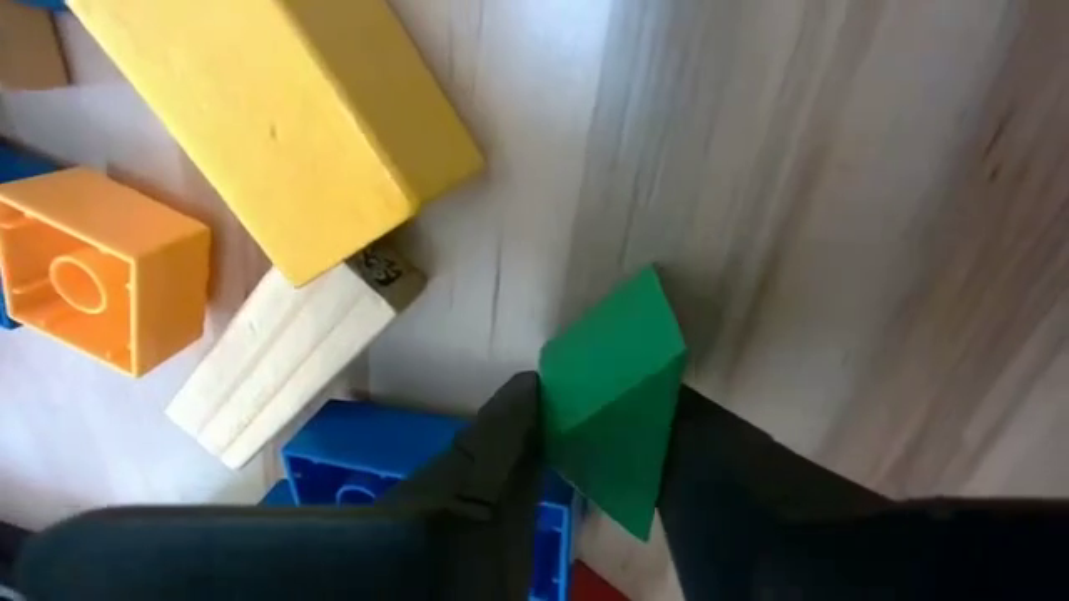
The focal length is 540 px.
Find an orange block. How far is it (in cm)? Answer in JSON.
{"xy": [92, 274], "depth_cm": 10.8}
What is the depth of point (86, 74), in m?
0.112
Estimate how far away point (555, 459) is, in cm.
9.0
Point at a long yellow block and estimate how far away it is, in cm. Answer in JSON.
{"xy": [274, 124], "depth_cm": 7.5}
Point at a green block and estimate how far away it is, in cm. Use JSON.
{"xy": [610, 393], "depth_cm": 8.5}
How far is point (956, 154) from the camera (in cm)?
8.5
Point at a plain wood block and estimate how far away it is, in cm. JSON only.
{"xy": [286, 361], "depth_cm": 11.7}
